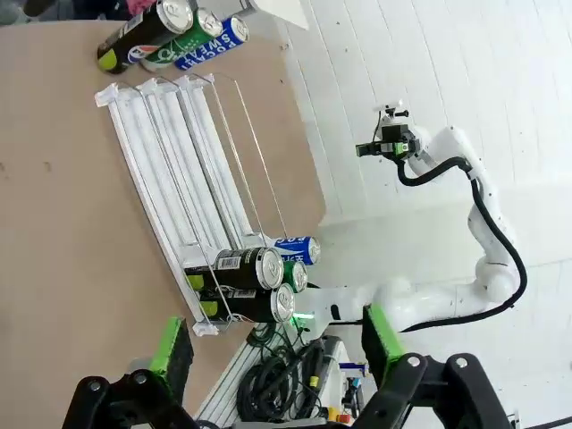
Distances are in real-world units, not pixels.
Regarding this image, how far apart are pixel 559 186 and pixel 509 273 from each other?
1427 millimetres

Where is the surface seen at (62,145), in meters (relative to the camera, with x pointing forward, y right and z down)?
(0.303, -0.256, -0.083)

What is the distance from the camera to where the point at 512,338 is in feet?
6.564

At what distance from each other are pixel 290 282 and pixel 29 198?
1.198 ft

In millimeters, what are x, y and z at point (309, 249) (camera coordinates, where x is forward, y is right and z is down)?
(542, 41, 53)

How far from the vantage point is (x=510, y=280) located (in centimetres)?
70.7

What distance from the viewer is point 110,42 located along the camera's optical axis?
1.084 feet

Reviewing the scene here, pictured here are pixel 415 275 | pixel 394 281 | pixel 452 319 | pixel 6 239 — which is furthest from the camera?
pixel 415 275

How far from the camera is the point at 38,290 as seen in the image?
259 mm

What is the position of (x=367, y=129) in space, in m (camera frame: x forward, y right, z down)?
(1.868, 0.500, -0.537)

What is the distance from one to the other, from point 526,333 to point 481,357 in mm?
435

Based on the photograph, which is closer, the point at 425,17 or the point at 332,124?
the point at 425,17

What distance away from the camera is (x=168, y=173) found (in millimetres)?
452

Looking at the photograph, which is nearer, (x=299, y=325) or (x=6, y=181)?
(x=6, y=181)

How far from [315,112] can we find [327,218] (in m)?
0.721

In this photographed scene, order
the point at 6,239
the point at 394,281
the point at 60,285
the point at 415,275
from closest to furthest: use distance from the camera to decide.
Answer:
1. the point at 6,239
2. the point at 60,285
3. the point at 394,281
4. the point at 415,275

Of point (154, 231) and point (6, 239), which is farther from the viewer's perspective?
point (154, 231)

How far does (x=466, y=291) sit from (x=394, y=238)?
1.278 meters

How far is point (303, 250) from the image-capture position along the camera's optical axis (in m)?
0.544

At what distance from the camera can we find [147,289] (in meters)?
0.398

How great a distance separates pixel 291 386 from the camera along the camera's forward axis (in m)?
0.982

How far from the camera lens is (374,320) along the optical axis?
138 mm

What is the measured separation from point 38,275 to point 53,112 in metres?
0.185
